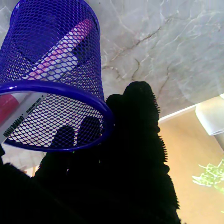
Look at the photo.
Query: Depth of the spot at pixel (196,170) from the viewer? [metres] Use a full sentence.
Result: Relative to the camera, the spot at pixel (196,170) sits at a depth of 0.395 metres.
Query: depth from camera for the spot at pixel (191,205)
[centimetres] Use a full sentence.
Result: From the viewpoint of this photo, the spot at pixel (191,205) is 36.1 centimetres away.
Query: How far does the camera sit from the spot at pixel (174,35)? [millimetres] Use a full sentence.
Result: Measured from the camera, the spot at pixel (174,35) is 222 millimetres away.
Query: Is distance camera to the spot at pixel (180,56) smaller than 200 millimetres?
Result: No
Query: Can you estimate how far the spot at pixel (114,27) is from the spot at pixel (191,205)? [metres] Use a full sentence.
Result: Between the spot at pixel (191,205) and the spot at pixel (114,27), the distance is 0.354 metres.
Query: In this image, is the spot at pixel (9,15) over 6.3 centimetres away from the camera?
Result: Yes
